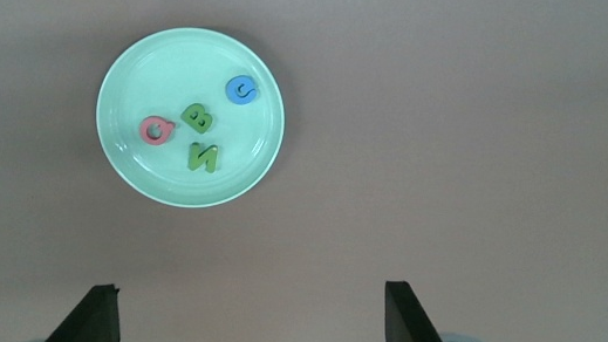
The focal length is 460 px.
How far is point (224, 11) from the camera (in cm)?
48.1
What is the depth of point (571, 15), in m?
0.51
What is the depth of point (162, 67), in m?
0.49
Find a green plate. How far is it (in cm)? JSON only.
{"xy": [178, 68], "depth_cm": 48.9}
